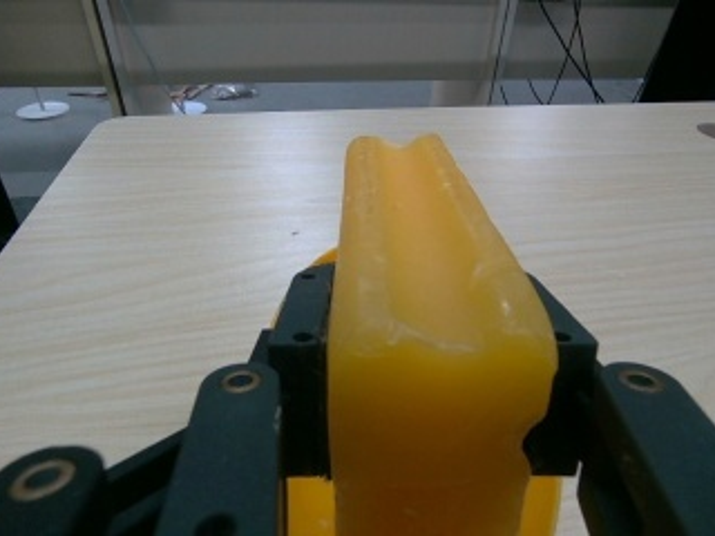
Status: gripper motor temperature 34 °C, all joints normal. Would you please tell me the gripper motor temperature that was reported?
The reported gripper motor temperature is 34 °C.
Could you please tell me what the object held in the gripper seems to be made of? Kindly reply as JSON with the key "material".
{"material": "a waxy or rubbery, slightly translucent material"}
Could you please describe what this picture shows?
A dark robotic gripper is holding a yellow-orange, waxy-looking block with a groove along its top, above a pale wood-grain table.
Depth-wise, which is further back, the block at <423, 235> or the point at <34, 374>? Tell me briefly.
The point at <34, 374>, I'd say.
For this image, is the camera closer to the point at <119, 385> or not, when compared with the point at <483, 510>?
nope
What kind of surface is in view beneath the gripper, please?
A pale wood-grain tabletop
